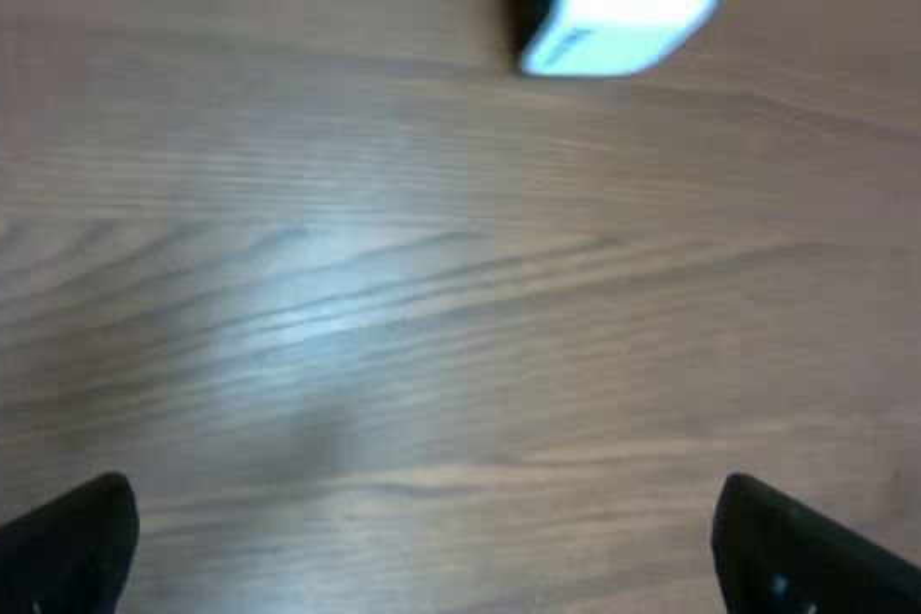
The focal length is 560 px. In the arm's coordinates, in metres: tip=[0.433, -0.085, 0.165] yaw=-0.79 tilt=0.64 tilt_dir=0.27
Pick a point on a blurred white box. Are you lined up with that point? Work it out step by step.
Blurred white box: pixel (609, 36)
Spot straight below the gripper: (287, 411)
Error right in the image ≈ 0.150 m
Error up in the image ≈ 0.188 m
Image right, in the arm's axes = (cos(yaw), sin(yaw)) = (cos(-0.79), sin(-0.79)) = (0.704, -0.710)
Image up, in the arm's axes = (-sin(yaw), cos(yaw)) = (0.710, 0.704)
Move = error right * image right + error up * image up = 0.150 * (0.704, -0.710) + 0.188 * (0.710, 0.704) = (0.239, 0.026) m
New position = tip + move = (0.433, -0.085) + (0.239, 0.026) = (0.672, -0.059) m
Length of the move = sqrt(0.239^2 + 0.026^2) = 0.240 m
Lined up (within 0.02 m)? 0.240 >= 0.02, so no
